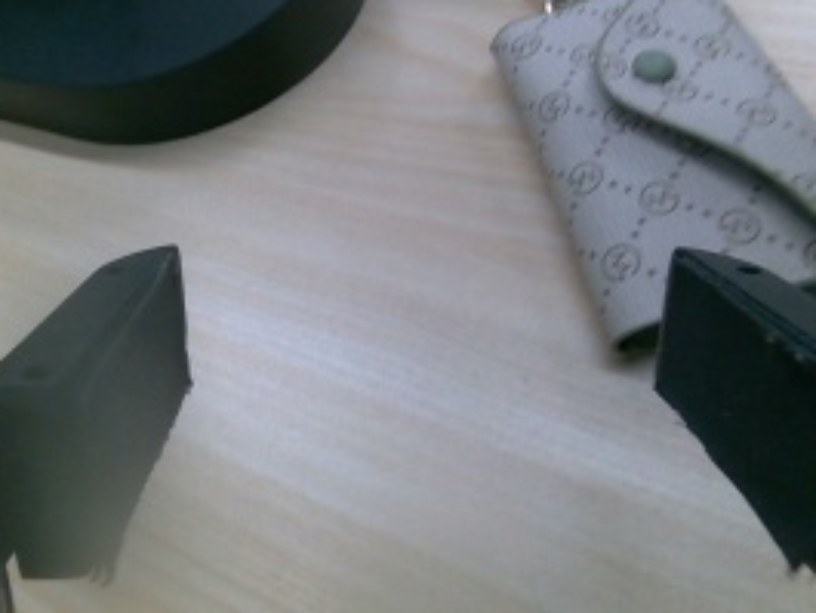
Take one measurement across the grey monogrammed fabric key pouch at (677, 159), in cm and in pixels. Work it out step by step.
True size ≈ 6.0 cm
Edges: (562, 207), (801, 108)
Apparent size = √((801 − 562)² + (207 − 108)²) = 259 px
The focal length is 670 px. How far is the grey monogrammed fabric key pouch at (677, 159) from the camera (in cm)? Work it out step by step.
Distance from the camera = focal length × true size ÷ apparent size = 670 × 6.0 ÷ 259 = 15.5 cm
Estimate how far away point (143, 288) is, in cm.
8.5
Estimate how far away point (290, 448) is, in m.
0.165
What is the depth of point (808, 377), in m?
0.068
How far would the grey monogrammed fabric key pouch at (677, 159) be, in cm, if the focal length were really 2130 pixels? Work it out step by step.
Distance from the camera = focal length × true size ÷ apparent size = 2130 × 6.0 ÷ 259 = 49.3 cm
